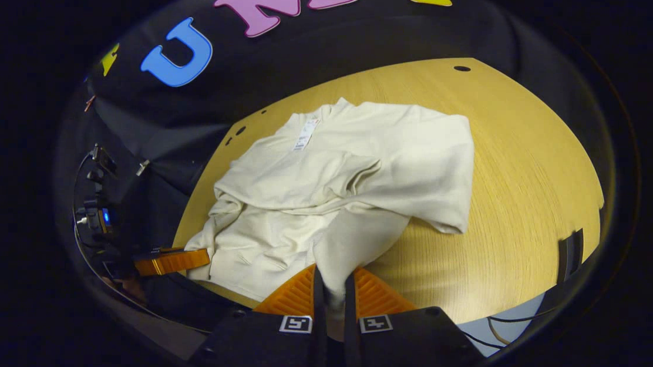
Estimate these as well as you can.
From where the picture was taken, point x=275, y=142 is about 48.5 centimetres away.
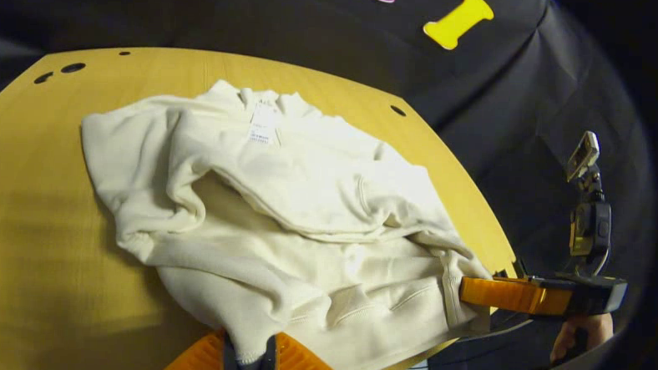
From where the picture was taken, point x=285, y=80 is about 54.5 centimetres away.
